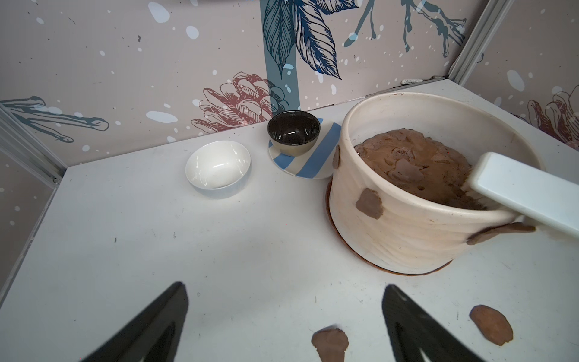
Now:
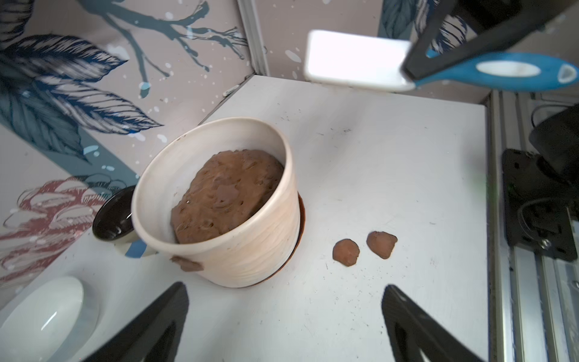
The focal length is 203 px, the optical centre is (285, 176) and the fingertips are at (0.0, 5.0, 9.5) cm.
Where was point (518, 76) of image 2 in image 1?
out of view
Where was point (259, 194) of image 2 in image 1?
[445, 194]
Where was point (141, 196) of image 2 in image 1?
[349, 121]
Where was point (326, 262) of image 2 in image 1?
[459, 312]
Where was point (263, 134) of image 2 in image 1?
[486, 139]
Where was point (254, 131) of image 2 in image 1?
[476, 130]
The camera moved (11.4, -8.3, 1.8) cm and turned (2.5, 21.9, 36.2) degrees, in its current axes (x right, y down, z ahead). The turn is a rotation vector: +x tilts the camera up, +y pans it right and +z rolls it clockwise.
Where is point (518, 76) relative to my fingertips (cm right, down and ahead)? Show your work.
Match in image 1: out of view, so can't triangulate
Depth ≈ 13.2 cm
Right of the camera ≈ 15.1 cm
Down from the camera ≈ -6.1 cm
Offset = (right, down, depth) - fingertips = (15.1, -6.1, 13.2) - (0.0, 5.0, 9.5) = (15.1, -11.1, 3.7) cm
Would closing now pinch that exact spot? no
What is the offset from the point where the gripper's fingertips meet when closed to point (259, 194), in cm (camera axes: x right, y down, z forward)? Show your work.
Match in image 1: (445, 194)
Lens distortion: small
With the camera's turn undone = (445, 194) rotated by (-2.5, -21.9, -36.2) degrees = (335, 139)
Disparity in x = 335 - 259 = 76 px
Pixels from centre = 335 - 285 = 50 px
Depth = (focal length × move right - pixels from centre × move ahead) / disparity = (203 × 11.4 - 50 × 1.8) / 76 = (2314.2 - 90) / 76 = 2224.2 / 76 = 29.3 cm
Right of the camera ≈ -3.8 cm
Down from the camera ≈ 2.4 cm
Offset = (right, down, depth) - fingertips = (-3.8, 2.4, 29.3) - (0.0, 5.0, 9.5) = (-3.8, -2.6, 19.8) cm
Would closing now pinch that exact spot? no
